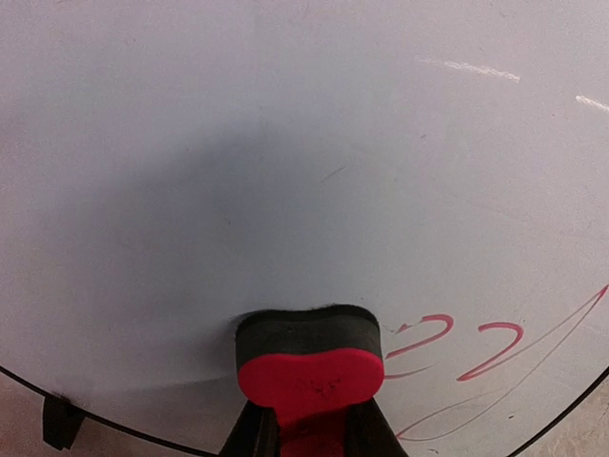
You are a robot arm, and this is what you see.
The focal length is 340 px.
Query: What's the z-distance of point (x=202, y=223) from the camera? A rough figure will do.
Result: 7 centimeters.
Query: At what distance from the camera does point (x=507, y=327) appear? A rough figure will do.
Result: 9 centimeters.
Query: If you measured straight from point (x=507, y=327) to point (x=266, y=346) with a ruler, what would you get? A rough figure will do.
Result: 7 centimeters.
